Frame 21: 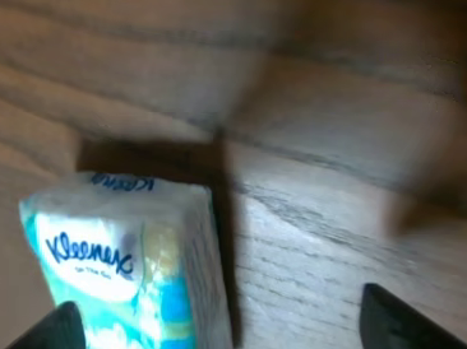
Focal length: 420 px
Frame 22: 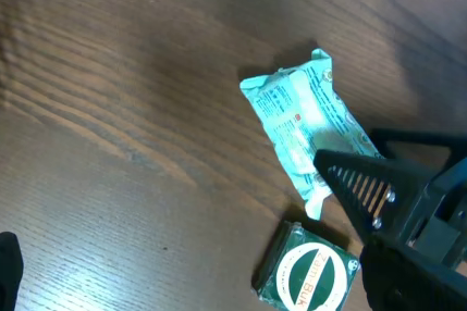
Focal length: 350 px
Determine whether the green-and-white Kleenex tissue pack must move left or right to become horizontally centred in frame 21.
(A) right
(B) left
(A) right
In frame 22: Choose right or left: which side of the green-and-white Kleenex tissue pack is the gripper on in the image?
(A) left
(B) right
(A) left
